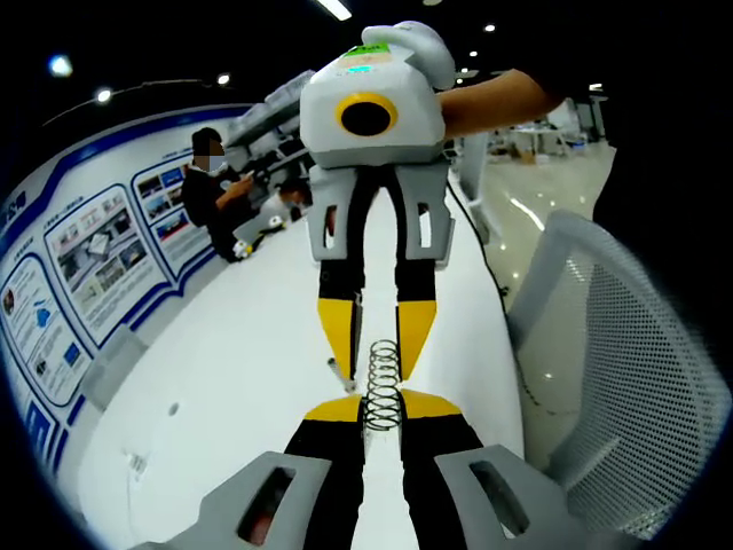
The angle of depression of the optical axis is 27°.
